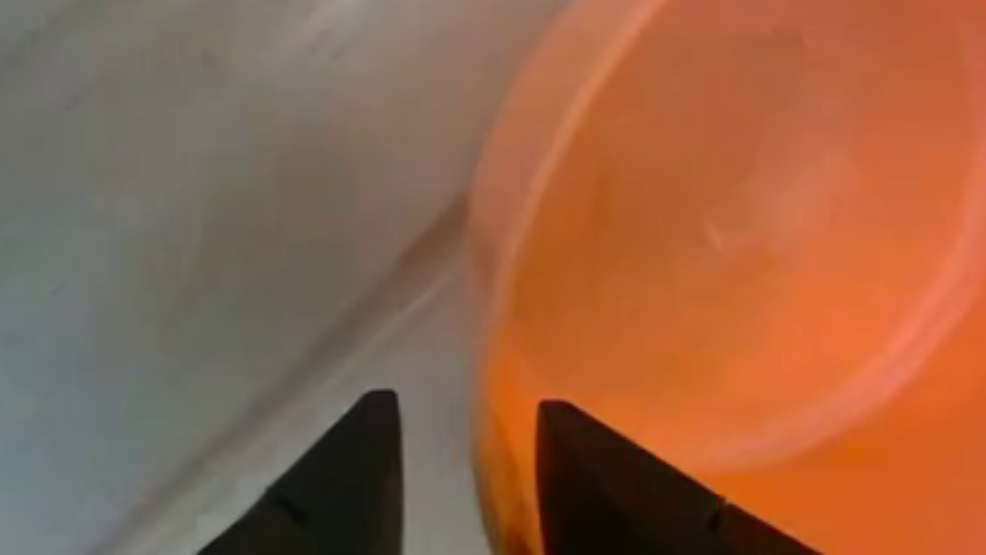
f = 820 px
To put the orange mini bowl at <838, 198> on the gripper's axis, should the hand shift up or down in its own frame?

Up.

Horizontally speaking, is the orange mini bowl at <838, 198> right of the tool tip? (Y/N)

Y.

